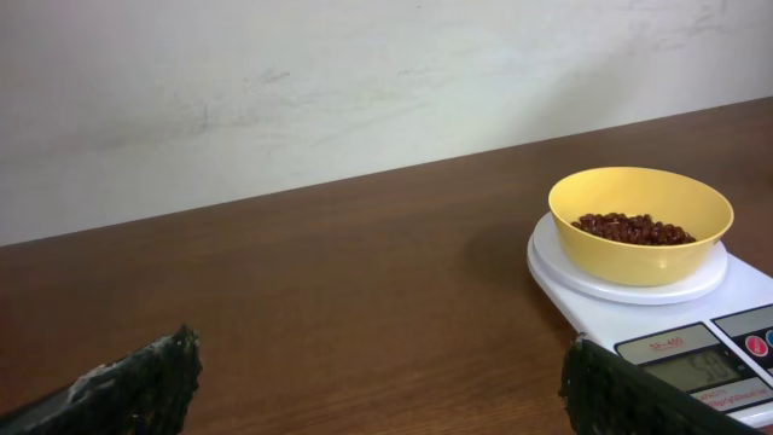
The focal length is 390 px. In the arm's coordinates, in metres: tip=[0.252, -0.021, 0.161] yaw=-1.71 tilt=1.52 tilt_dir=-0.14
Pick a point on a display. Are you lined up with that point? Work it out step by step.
Display: at (696, 370)
Spot straight below the gripper: below the picture
Offset right in the picture ≈ 0.175 m
Offset up in the picture ≈ 0.102 m
Picture right, in the arm's axes = (cos(yaw), sin(yaw)) = (cos(-1.71), sin(-1.71)) = (-0.139, -0.990)
Picture up, in the arm's axes = (-sin(yaw), cos(yaw)) = (0.990, -0.139)
Move = offset right * picture right + offset up * picture up = 0.175 * (-0.139, -0.990) + 0.102 * (0.990, -0.139) = (0.077, -0.187) m
New position = tip + move = (0.252, -0.021) + (0.077, -0.187) = (0.329, -0.208) m
Length of the move = sqrt(0.077^2 + (-0.187)^2) = 0.202 m
Lined up (within 0.02 m)? 0.202 >= 0.02, so no
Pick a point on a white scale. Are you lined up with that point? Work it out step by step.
White scale: at (689, 328)
Spot straight below the gripper: below the picture
Offset right in the picture ≈ 0.189 m
Offset up in the picture ≈ 0.131 m
Picture right, in the arm's axes = (cos(yaw), sin(yaw)) = (cos(-1.71), sin(-1.71)) = (-0.139, -0.990)
Picture up, in the arm's axes = (-sin(yaw), cos(yaw)) = (0.990, -0.139)
Move = offset right * picture right + offset up * picture up = 0.189 * (-0.139, -0.990) + 0.131 * (0.990, -0.139) = (0.103, -0.205) m
New position = tip + move = (0.252, -0.021) + (0.103, -0.205) = (0.355, -0.226) m
Length of the move = sqrt(0.103^2 + (-0.205)^2) = 0.229 m
Lined up (within 0.02 m)? 0.229 >= 0.02, so no
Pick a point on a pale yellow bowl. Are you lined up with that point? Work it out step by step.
Pale yellow bowl: at (632, 191)
Spot straight below the gripper: below the picture
Offset right in the picture ≈ 0.209 m
Offset up in the picture ≈ 0.252 m
Picture right, in the arm's axes = (cos(yaw), sin(yaw)) = (cos(-1.71), sin(-1.71)) = (-0.139, -0.990)
Picture up, in the arm's axes = (-sin(yaw), cos(yaw)) = (0.990, -0.139)
Move = offset right * picture right + offset up * picture up = 0.209 * (-0.139, -0.990) + 0.252 * (0.990, -0.139) = (0.220, -0.242) m
New position = tip + move = (0.252, -0.021) + (0.220, -0.242) = (0.472, -0.263) m
Length of the move = sqrt(0.220^2 + (-0.242)^2) = 0.327 m
Lined up (within 0.02 m)? 0.327 >= 0.02, so no
